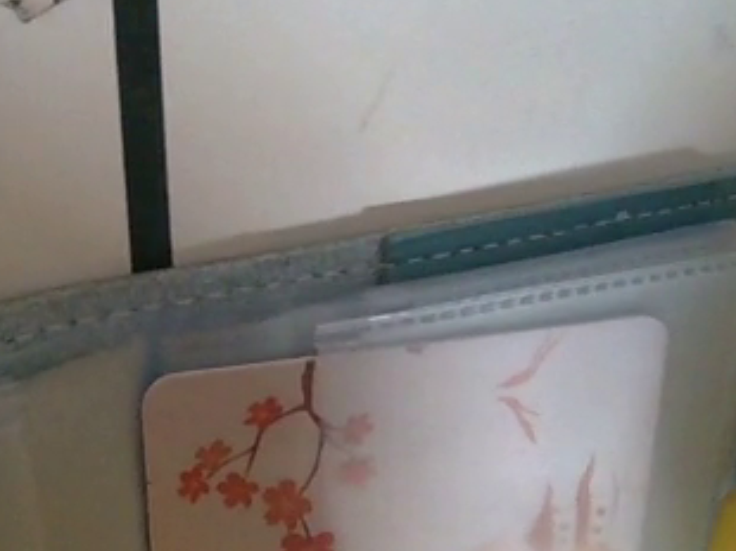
**Question:** Compute the norm of the vector from pixel column 457, row 421 to the pale credit card @ column 461, row 476.
**Answer:** About 0.7cm.

**Question:** Report the depth value at pixel column 17, row 388.
**Answer:** About 7.9cm.

**Question:** Next: the pale credit card @ column 461, row 476 or pixel column 89, row 369, which is closer to the camera?
**Answer:** Pixel column 89, row 369.

**Question:** Determine the distance from pixel column 60, row 203 to pixel column 89, row 369.
**Answer:** About 1.5cm.

**Question:** Of pixel column 471, row 167 and pixel column 5, row 46, which lies nearer to the camera?
**Answer:** Pixel column 5, row 46.

**Question:** Along the viewing direction, how far away is pixel column 60, row 203?
**Answer:** About 7.8cm.

